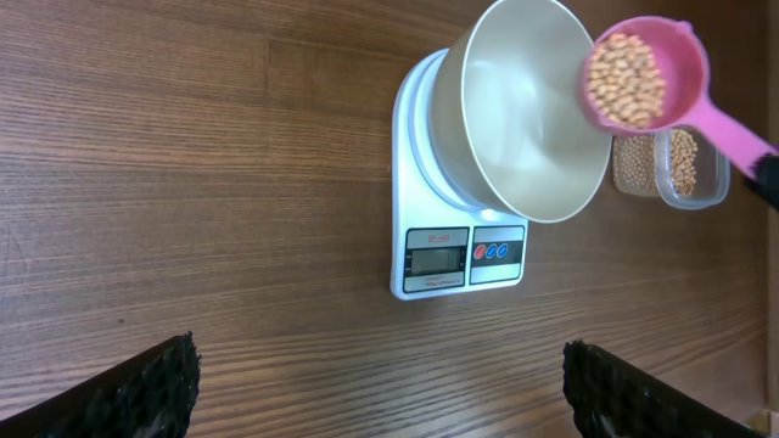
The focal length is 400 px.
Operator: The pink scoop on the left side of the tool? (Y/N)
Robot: N.
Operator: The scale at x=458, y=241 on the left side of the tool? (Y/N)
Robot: N.
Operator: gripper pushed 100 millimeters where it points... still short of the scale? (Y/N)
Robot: Y.
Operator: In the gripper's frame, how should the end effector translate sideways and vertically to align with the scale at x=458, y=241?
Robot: 60 millimeters to the right / 99 millimeters down.
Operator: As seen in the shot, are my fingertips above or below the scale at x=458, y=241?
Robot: Below.
